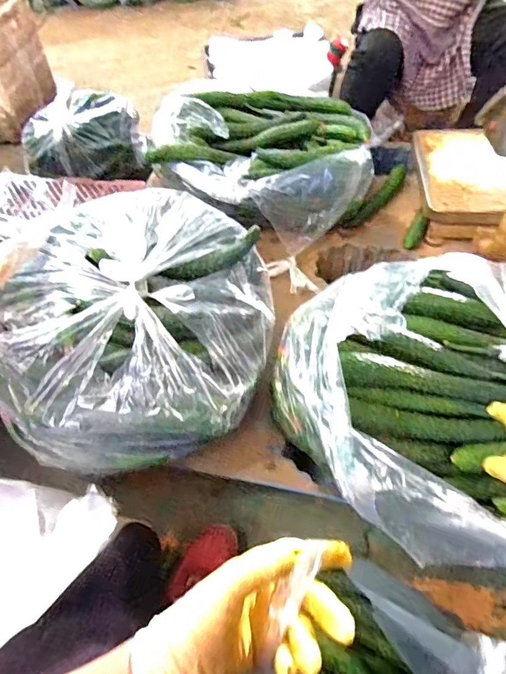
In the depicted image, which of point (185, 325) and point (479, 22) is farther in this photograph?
point (479, 22)

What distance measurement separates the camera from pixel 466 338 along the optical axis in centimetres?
65.8

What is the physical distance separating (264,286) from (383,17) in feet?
2.815

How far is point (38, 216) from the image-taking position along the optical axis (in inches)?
44.89

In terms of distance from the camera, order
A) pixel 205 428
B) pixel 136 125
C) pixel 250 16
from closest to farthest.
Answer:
pixel 205 428
pixel 136 125
pixel 250 16

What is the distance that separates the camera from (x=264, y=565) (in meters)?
0.294

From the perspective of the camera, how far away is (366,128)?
1044mm

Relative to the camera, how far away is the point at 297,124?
1025mm

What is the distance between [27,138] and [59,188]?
15.1cm

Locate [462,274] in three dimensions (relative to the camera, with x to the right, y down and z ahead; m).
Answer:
(0.332, -0.099, 0.705)

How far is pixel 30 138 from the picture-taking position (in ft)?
3.951

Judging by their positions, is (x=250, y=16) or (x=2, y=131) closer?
(x=2, y=131)

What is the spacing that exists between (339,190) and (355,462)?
614 millimetres

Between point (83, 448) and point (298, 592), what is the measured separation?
37.1 cm

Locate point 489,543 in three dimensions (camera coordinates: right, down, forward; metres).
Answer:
(0.264, 0.231, 0.496)

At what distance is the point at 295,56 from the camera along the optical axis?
1.661 metres

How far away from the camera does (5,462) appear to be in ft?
2.762

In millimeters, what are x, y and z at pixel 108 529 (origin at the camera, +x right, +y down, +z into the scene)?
(-195, 261, 600)

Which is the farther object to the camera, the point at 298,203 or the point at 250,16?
the point at 250,16

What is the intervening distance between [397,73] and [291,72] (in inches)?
22.59

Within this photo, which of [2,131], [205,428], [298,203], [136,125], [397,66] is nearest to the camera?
[205,428]

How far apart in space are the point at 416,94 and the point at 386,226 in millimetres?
455

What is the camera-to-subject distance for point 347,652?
0.568 meters
